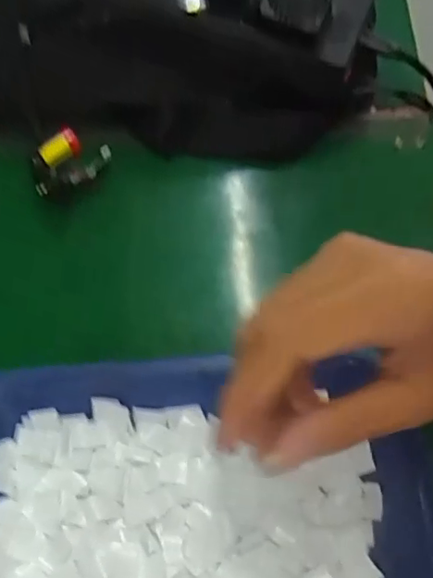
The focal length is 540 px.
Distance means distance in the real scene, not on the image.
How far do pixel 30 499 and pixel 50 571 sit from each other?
40 mm

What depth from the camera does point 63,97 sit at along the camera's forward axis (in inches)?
16.58

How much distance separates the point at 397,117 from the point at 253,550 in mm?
333

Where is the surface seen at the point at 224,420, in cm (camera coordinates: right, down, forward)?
(0.3, 4.6, 18.2)

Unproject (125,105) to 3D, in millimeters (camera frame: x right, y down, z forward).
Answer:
(-62, -118, 422)

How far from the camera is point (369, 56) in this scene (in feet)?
1.43

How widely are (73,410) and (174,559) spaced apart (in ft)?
0.34

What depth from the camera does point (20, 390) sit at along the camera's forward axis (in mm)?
297

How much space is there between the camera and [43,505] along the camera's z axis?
0.27m

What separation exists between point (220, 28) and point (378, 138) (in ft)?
0.43

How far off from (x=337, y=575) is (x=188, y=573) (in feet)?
0.26

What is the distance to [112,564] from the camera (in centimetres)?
25.6

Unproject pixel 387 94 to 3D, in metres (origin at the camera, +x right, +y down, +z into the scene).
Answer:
(0.125, -0.133, 0.441)

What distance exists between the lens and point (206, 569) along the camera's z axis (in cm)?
25.7

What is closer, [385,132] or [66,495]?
[66,495]

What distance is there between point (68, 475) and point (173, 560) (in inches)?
3.01

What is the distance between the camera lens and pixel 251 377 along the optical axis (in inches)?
7.05

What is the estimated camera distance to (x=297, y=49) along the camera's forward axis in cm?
40.2

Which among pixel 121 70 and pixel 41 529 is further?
pixel 121 70

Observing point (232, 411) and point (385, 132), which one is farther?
point (385, 132)

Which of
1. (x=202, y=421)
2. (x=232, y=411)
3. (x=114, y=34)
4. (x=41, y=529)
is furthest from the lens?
(x=114, y=34)

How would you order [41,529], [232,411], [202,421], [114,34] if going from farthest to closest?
1. [114,34]
2. [202,421]
3. [41,529]
4. [232,411]

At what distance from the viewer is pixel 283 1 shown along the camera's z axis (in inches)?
15.70
